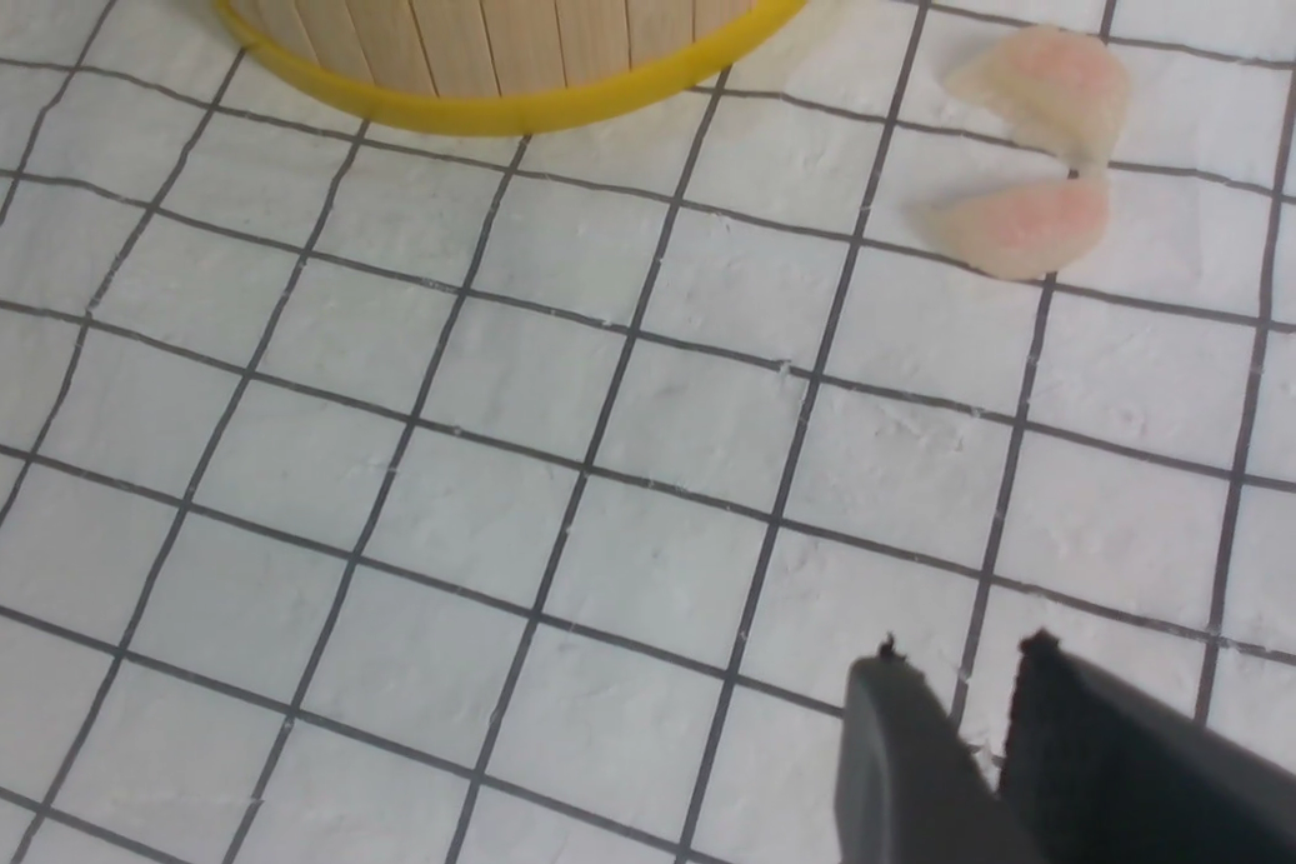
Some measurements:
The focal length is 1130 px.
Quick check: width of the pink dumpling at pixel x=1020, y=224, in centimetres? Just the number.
2.6
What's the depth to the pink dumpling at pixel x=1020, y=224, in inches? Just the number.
11.5
